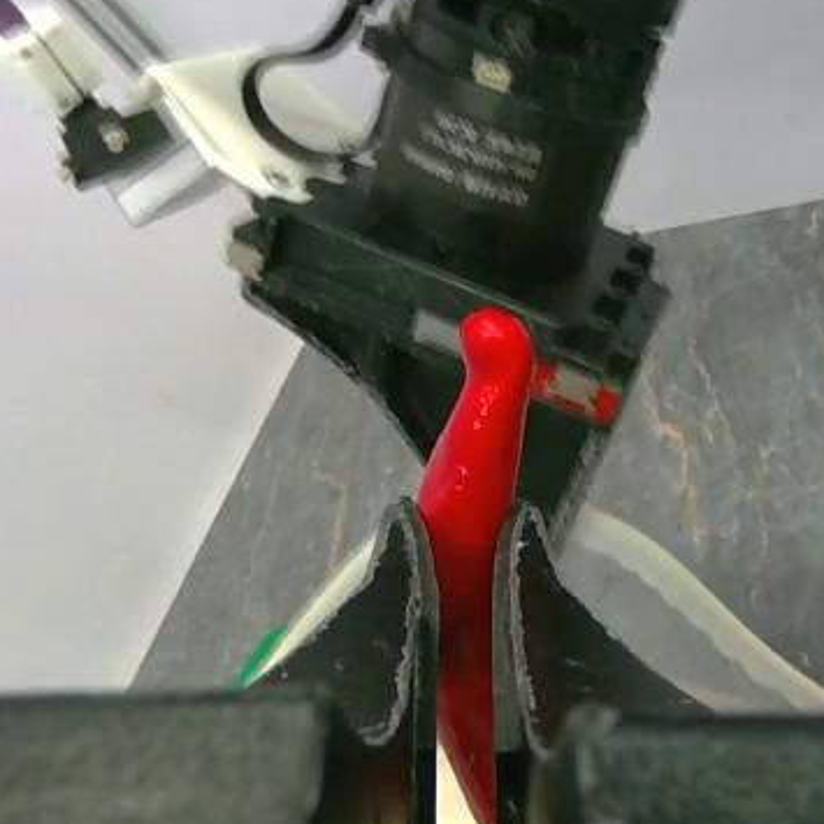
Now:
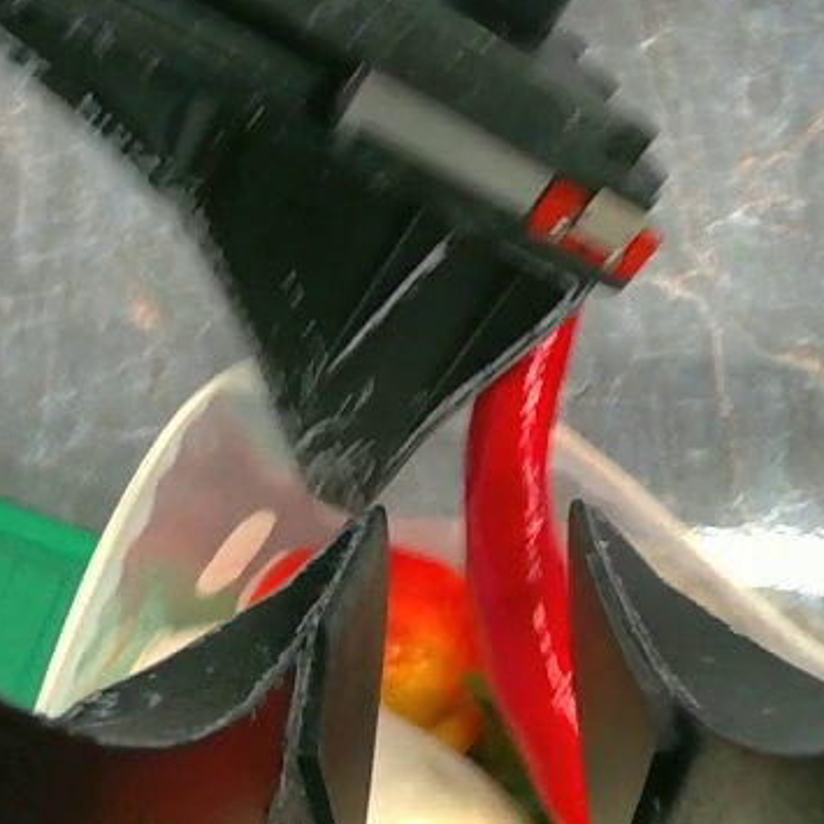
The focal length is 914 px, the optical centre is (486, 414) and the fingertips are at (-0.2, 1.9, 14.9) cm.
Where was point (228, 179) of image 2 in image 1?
[408, 380]
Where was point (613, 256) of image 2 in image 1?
[588, 406]
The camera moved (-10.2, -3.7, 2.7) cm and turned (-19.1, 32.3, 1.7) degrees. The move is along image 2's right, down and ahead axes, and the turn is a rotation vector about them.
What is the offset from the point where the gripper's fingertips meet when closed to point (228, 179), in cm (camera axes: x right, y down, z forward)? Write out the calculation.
In image 1: (408, 380)
Lens distortion: small
With the camera's turn undone = (408, 380) rotated by (19.1, -32.3, -1.7) degrees = (-257, 8)
Disparity in x = -257 - 228 = -485 px
Pixels from centre = -257 - 486 = -743 px
Depth = (focal length · move right - pixels from centre · move ahead) / disparity = (914 · (-10.2) - (-743) · 2.7) / (-485) = (-9322.8 - (-2006.1)) / (-485) = -7316.7 / (-485) = 15.1 cm
Right of the camera = (x - centre x) · depth / focal length = (228 - 486) · 15.1 / 914 = -4.3 cm
Down from the camera = (y - centre y) · depth / focal length = (179 - 414) · 15.1 / 914 = -3.9 cm
Offset = (right, down, depth) - fingertips = (-4.3, -3.9, 15.1) - (-0.2, 1.9, 14.9) = (-4.1, -5.8, 0.2) cm
Between the fingers? no
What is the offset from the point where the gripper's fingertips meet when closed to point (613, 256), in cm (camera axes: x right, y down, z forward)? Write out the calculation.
In image 1: (588, 406)
Lens distortion: small
With the camera's turn undone = (588, 406) rotated by (19.1, -32.3, -1.7) degrees = (18, 66)
Disparity in x = 18 - 613 = -595 px
Pixels from centre = 18 - 486 = -468 px
Depth = (focal length · move right - pixels from centre · move ahead) / disparity = (914 · (-10.2) - (-468) · 2.7) / (-595) = (-9322.8 - (-1263.6)) / (-595) = -8059.2 / (-595) = 13.5 cm
Right of the camera = (x - centre x) · depth / focal length = (613 - 486) · 13.5 / 914 = 1.9 cm
Down from the camera = (y - centre y) · depth / focal length = (256 - 414) · 13.5 / 914 = -2.3 cm
Offset = (right, down, depth) - fingertips = (1.9, -2.3, 13.5) - (-0.2, 1.9, 14.9) = (2.1, -4.2, -1.4) cm
Between the fingers? no
